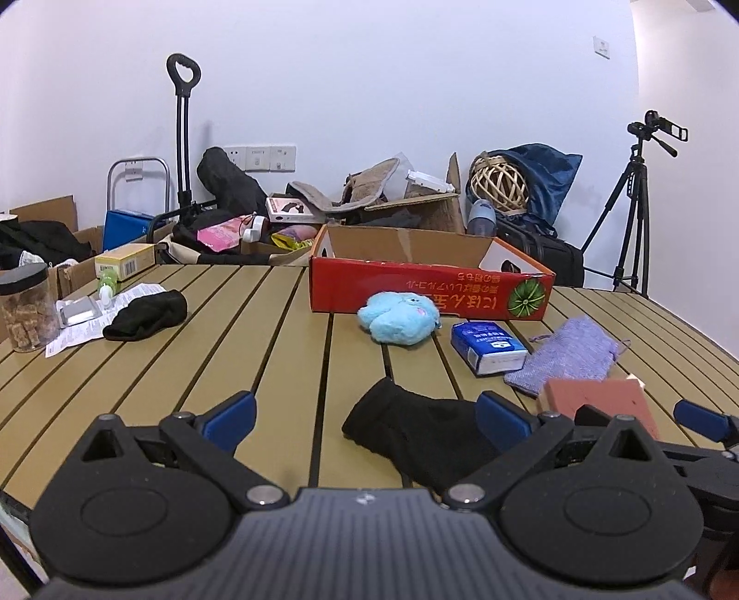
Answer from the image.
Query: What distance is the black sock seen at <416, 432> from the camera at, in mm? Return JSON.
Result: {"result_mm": 214}
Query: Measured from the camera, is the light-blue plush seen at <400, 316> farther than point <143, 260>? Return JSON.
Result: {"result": false}
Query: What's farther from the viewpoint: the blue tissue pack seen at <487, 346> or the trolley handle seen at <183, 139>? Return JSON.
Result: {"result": "trolley handle"}
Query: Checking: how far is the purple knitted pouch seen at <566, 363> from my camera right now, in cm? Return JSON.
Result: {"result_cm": 28.3}
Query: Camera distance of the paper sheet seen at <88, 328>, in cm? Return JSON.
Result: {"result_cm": 33.1}
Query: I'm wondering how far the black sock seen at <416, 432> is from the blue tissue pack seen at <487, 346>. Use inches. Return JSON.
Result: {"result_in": 5.4}
